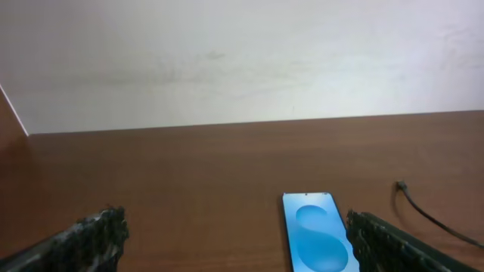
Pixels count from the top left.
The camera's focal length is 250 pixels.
Aligning the claw with the phone in the gripper's own frame takes 9.3 centimeters right and 17.4 centimeters down.
Looking down the gripper's axis, the fingertips are behind the phone by 13.4 centimeters.
